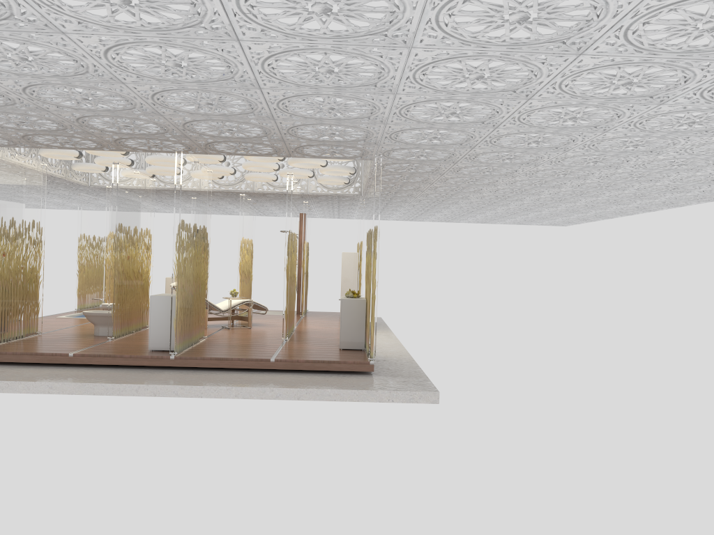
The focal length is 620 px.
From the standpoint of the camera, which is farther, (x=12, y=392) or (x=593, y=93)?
(x=12, y=392)

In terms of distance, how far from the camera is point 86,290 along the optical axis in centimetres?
1414

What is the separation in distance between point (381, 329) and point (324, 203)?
171 inches

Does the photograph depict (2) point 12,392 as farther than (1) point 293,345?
No

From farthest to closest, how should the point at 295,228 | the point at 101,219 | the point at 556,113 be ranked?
the point at 101,219
the point at 295,228
the point at 556,113

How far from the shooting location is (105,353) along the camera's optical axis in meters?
7.78

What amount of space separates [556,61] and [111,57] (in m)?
3.45

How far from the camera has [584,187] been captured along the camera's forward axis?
1156 centimetres

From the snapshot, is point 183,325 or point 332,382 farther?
point 183,325

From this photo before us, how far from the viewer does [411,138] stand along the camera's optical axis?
25.0 ft

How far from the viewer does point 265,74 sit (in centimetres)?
519

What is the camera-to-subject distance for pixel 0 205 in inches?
322

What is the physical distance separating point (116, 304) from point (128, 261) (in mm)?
790

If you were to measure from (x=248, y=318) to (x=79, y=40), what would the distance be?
24.5 ft

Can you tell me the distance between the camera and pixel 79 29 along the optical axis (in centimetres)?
430

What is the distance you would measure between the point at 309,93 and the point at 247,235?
7.96 m

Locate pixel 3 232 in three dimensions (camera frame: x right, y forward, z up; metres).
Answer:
(-4.73, 8.29, 0.47)

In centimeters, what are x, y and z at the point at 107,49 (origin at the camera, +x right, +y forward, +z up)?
(-190, 469, 166)

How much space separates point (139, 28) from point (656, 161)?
7.22 m

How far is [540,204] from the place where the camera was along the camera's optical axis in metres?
14.7

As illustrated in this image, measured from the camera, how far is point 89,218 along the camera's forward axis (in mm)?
14174

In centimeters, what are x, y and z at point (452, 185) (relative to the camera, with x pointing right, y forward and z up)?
(184, 1188, 157)

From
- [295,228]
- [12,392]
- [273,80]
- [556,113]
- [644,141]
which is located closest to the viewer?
[273,80]
